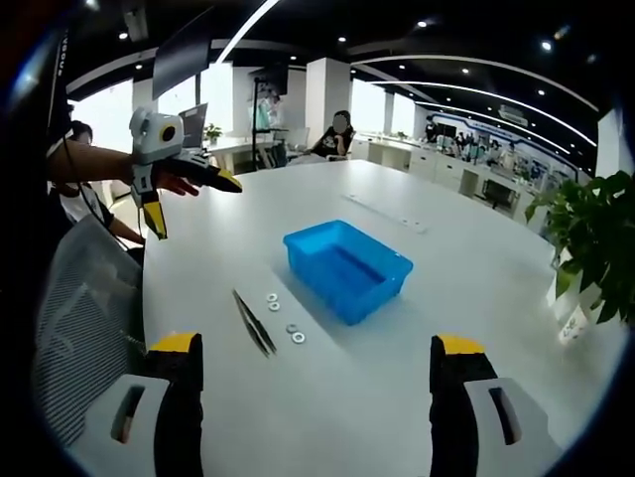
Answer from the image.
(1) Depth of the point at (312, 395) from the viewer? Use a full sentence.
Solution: In camera coordinates, the point at (312, 395) has a depth of 0.171 m.
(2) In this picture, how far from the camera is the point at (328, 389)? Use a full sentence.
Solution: Looking through the camera, the point at (328, 389) is about 0.177 m away.
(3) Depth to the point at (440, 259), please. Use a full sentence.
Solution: Measured from the camera, the point at (440, 259) is 0.377 m away.
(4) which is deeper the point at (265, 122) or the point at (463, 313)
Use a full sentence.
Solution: Out of the point at (265, 122) and the point at (463, 313), the one further from the camera is the point at (265, 122).
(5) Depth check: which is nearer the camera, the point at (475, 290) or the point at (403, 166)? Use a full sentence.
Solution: Of the point at (475, 290) and the point at (403, 166), the lower depth value goes to the point at (475, 290).
